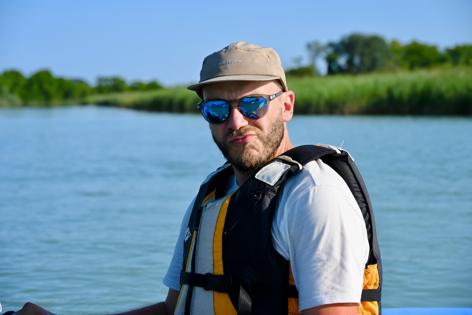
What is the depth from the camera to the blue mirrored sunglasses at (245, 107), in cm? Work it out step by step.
Edges: (197, 103), (282, 93)
True size across the line of sight: about 16.4 cm
Size in the image = sqrt((282 - 197)^2 + (103 - 93)^2) = 86 px
Focal length: about 1110 px
Depth = focal length * true size / size in the image = 1110 * 16.4 / 86 = 211.7 cm
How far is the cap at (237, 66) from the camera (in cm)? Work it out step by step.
Edges: (187, 88), (286, 81)
True size across the line of sight: about 19.1 cm
Size in the image = sqrt((286 - 187)^2 + (88 - 81)^2) = 99 px
Depth = focal length * true size / size in the image = 1110 * 19.1 / 99 = 214.2 cm
